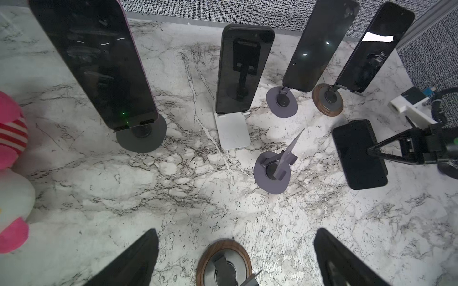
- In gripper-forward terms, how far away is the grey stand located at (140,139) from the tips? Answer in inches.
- 8.4 in
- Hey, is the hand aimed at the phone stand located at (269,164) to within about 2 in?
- nope
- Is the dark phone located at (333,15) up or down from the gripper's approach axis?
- up
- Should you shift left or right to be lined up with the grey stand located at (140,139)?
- left
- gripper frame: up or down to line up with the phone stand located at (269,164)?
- down
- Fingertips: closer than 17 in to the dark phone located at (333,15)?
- yep
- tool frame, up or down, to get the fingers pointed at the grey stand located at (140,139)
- down
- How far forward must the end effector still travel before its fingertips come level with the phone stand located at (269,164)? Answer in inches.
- 8.5 in
